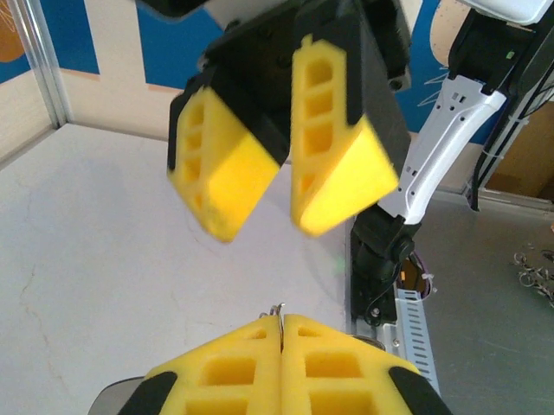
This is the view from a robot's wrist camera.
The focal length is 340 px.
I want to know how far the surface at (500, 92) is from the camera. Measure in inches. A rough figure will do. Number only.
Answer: 15
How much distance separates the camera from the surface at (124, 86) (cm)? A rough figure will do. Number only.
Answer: 79
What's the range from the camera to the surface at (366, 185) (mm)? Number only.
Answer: 113
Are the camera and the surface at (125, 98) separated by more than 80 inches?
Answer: No
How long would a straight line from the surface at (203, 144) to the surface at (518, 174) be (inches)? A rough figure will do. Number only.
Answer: 42
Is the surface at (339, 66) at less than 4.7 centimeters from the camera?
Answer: No
